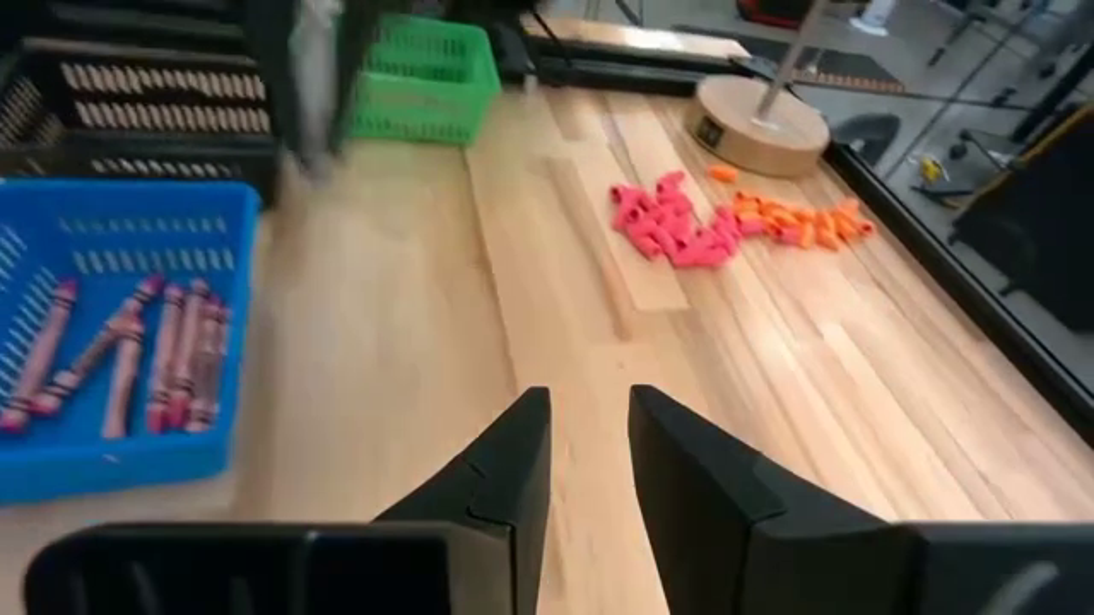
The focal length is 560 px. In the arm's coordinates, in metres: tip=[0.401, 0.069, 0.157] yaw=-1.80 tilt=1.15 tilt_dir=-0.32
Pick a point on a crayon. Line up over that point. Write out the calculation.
Crayon: pixel (40, 359)
Spot straight below the gripper: below the image
Gap right in the image ≈ -0.223 m
Gap up in the image ≈ 0.100 m
Image right, in the arm's axes = (cos(yaw), sin(yaw)) = (cos(-1.80), sin(-1.80)) = (-0.227, -0.974)
Image up, in the arm's axes = (-sin(yaw), cos(yaw)) = (0.974, -0.227)
Move = gap right × image right + gap up × image up = -0.223 × (-0.227, -0.974) + 0.100 × (0.974, -0.227) = (0.148, 0.195) m
New position = tip + move = (0.401, 0.069) + (0.148, 0.195) = (0.549, 0.264) m
Distance to move = √(0.148² + 0.195²) = 0.245 m
Already lined up (within 0.02 m)? 0.245 ≥ 0.02, so no
